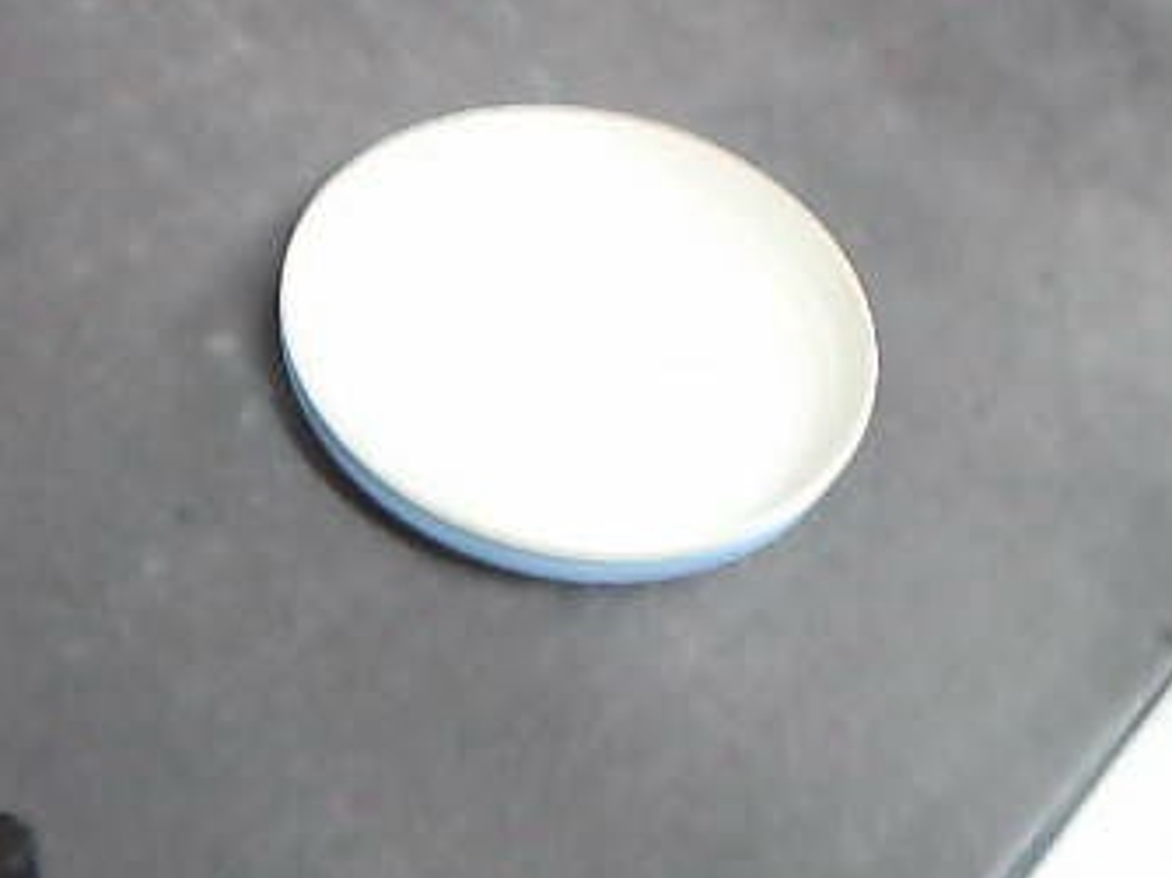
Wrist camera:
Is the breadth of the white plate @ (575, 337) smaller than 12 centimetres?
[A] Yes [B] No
[B] No
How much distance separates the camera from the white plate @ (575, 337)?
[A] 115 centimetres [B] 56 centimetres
[B] 56 centimetres
